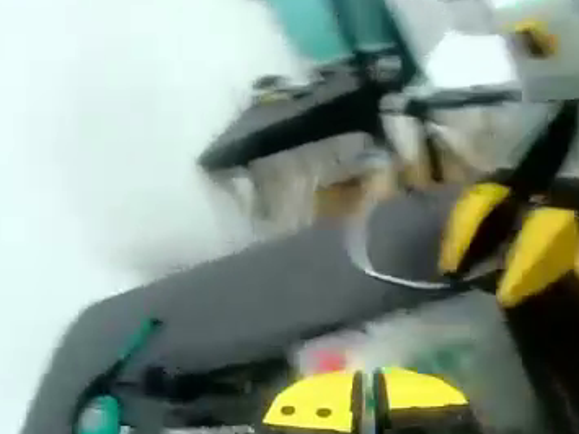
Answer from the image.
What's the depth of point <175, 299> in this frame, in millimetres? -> Roughly 409 millimetres from the viewpoint.
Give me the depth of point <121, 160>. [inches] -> Around 30.3 inches.
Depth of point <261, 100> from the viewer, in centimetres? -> Estimated at 142.6 centimetres.
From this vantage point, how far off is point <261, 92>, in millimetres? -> Its depth is about 1450 millimetres.
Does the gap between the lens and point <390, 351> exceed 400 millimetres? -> No.
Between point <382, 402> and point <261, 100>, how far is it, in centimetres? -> My estimate is 145.8 centimetres.
